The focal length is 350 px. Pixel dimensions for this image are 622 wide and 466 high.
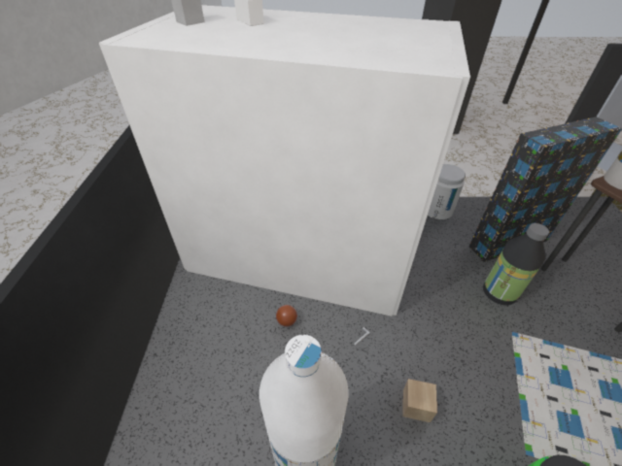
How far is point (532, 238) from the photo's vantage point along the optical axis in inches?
23.55

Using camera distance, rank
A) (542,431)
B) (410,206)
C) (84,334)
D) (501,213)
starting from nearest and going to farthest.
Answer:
(410,206) < (542,431) < (84,334) < (501,213)

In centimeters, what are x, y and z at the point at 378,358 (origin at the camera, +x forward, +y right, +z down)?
(61.3, 11.9, 22.2)

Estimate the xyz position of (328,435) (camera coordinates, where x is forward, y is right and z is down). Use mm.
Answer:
(326, 16, 190)

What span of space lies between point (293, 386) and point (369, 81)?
32.8 centimetres

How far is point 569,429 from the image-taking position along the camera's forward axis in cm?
53.2

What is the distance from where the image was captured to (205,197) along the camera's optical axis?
58.6 cm

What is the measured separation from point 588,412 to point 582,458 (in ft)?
0.256

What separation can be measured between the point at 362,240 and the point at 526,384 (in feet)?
1.211

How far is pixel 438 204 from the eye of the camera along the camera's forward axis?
84.6cm

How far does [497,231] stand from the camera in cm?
72.0

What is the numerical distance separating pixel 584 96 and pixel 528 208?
1099 mm

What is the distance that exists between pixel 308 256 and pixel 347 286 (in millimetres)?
98

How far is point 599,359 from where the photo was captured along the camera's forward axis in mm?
613

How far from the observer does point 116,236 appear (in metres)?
0.678

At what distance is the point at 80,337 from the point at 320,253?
420 mm

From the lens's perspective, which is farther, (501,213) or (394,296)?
(501,213)

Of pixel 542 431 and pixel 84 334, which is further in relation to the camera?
pixel 84 334

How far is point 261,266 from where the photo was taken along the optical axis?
676 millimetres

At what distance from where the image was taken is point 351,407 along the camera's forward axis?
554 millimetres

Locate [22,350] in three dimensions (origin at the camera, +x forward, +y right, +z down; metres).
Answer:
(0.457, -0.379, 0.155)

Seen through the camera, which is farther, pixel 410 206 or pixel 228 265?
pixel 228 265

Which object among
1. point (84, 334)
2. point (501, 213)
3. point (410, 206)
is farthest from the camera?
point (501, 213)
